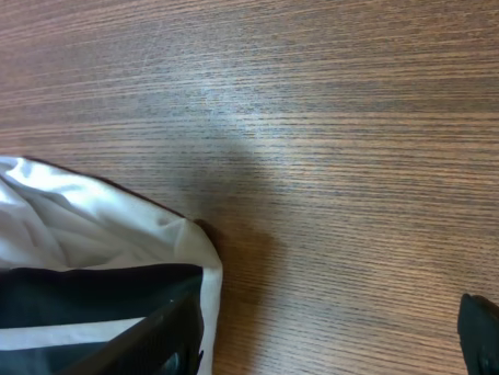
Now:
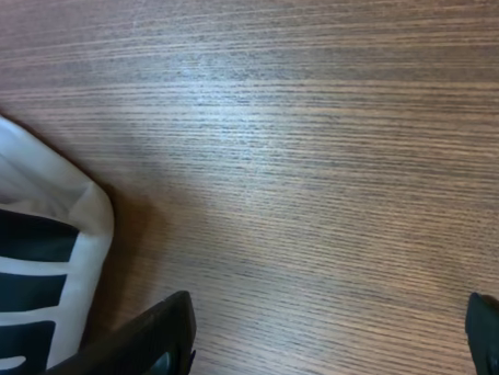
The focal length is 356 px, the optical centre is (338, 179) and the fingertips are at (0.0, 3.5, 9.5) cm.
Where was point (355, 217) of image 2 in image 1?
[359, 245]
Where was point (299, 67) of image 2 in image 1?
[302, 101]
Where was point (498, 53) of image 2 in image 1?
[493, 84]
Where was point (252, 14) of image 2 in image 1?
[256, 52]
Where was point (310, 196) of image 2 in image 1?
[315, 225]
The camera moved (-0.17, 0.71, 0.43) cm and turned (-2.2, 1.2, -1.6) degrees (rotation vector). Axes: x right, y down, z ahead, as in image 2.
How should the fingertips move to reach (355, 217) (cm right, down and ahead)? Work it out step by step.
In image 1: (359, 245)
Lens distortion: small
With the camera's turn undone = (359, 245) rotated by (2.2, -1.2, 1.6) degrees = (350, 231)
Shift in y = 231 − 217 = 14 px
Pixels from centre = 231 − 179 = 52 px
Depth = (focal length × move down − pixels from centre × move ahead) / shift = (356 × 0.71 − 52 × 0.43) / 14 = (252.76 − 22.36) / 14 = 230.4 / 14 = 16.5 cm
Right of the camera = (x − centre x) × depth / focal length = (355 − 338) × 16.5 / 356 = 0.8 cm
Down from the camera = (y − centre y) × depth / focal length = (217 − 179) × 16.5 / 356 = 1.8 cm
From the fingertips = (right, down, depth) − fingertips = (0.8, 1.8, 16.5) − (0.0, 3.5, 9.5) = (0.8, -1.7, 7.0) cm
Would closing now pinch that exact spot? no
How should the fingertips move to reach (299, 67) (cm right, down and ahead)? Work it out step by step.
In image 1: (302, 101)
Lens distortion: small
With the camera's turn undone = (302, 101) rotated by (2.2, -1.2, 1.6) degrees = (296, 85)
Shift in y = 85 − 67 = 18 px
Pixels from centre = 85 − 179 = -94 px
Depth = (focal length × move down − pixels from centre × move ahead) / shift = (356 × 0.71 − (-94) × 0.43) / 18 = (252.76 − (-40.42)) / 18 = 293.18 / 18 = 16.3 cm
Right of the camera = (x − centre x) × depth / focal length = (299 − 338) × 16.3 / 356 = -1.8 cm
Down from the camera = (y − centre y) × depth / focal length = (67 − 179) × 16.3 / 356 = -5.1 cm
From the fingertips = (right, down, depth) − fingertips = (-1.8, -5.1, 16.3) − (0.0, 3.5, 9.5) = (-1.8, -8.6, 6.8) cm
Would closing now pinch that exact spot? no
